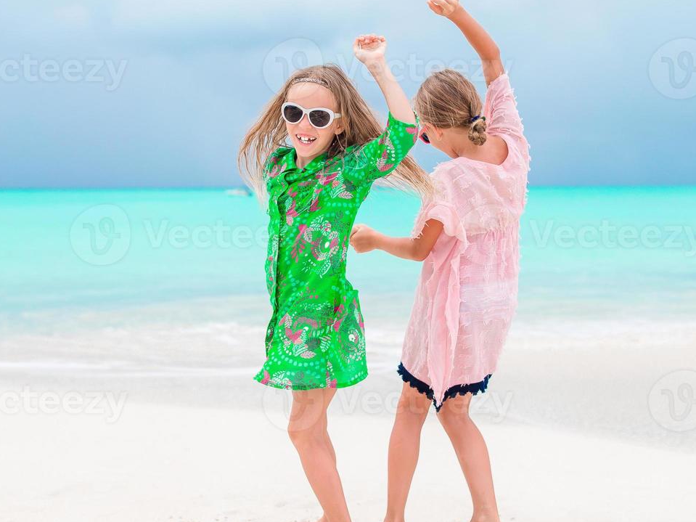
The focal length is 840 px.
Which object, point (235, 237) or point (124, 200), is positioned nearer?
point (235, 237)

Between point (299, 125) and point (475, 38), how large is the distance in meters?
0.80

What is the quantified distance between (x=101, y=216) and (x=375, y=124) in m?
35.4

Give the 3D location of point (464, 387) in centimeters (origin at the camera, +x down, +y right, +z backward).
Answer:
(47, 43, -314)

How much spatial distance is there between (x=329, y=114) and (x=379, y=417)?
2683 mm

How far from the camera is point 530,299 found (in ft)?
34.4

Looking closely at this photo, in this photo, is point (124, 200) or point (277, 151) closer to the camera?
point (277, 151)

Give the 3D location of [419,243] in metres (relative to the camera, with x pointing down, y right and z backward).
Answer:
(-0.06, 0.26, -3.00)

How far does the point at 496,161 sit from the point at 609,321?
624cm

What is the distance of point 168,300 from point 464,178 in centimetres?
841

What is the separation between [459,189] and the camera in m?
3.09

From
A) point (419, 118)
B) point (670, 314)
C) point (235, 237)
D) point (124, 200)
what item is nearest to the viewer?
point (419, 118)

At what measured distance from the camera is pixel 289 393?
5626 mm

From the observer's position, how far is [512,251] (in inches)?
127

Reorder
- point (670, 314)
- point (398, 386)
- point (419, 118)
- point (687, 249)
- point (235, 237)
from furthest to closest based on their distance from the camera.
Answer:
point (235, 237), point (687, 249), point (670, 314), point (398, 386), point (419, 118)

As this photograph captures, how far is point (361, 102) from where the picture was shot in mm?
3035

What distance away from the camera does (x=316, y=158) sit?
296 centimetres

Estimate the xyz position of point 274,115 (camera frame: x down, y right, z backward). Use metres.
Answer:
(-0.55, -0.28, -3.19)

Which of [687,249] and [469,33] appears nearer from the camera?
[469,33]

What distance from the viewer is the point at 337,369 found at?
2865mm

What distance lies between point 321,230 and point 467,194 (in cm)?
59

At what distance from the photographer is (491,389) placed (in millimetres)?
5869

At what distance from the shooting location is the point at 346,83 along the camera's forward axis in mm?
3019
